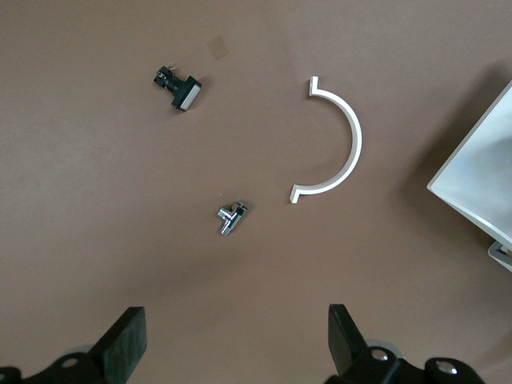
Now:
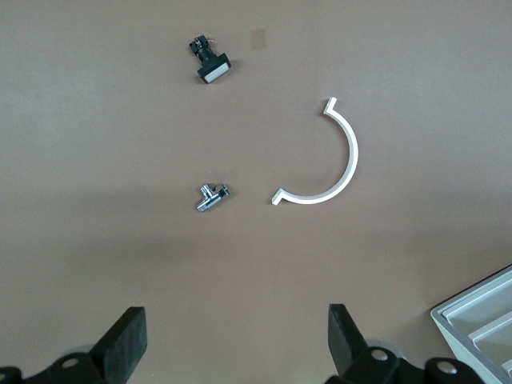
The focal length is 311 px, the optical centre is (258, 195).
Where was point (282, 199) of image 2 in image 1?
[300, 195]
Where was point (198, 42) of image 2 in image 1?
[161, 74]
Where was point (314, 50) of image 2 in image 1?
[277, 37]
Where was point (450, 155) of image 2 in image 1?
[455, 87]
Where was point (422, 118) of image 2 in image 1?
[412, 60]
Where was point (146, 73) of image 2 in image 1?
[124, 124]
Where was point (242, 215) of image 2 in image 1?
[267, 224]
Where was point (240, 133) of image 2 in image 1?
[235, 146]
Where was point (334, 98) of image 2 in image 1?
[314, 77]
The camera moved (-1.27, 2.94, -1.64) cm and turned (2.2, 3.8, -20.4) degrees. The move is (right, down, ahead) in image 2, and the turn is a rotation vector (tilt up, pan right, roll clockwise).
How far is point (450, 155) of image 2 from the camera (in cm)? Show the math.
Same point in image 1: (455, 87)
Lens distortion: small
Without the rotation = (455, 87) rotated by (-2.2, -3.8, 20.4) degrees = (448, 172)
Disparity in y = 172 - 155 = 17 px
Pixels from centre = 172 - 195 = -23 px
Depth = (focal length * move down - pixels from centre * move ahead) / disparity = (311 * 2.94 - (-23) * (-1.64)) / 17 = (914.34 - 37.72) / 17 = 876.62 / 17 = 51.6 cm
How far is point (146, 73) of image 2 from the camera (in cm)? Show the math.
Same point in image 1: (124, 124)
Lens distortion: small
Without the rotation = (124, 124) rotated by (-2.2, -3.8, 20.4) degrees = (133, 88)
Disparity in y = 88 - 73 = 15 px
Pixels from centre = 88 - 195 = -107 px
Depth = (focal length * move down - pixels from centre * move ahead) / disparity = (311 * 2.94 - (-107) * (-1.64)) / 15 = (914.34 - 175.48) / 15 = 738.86 / 15 = 49.3 cm
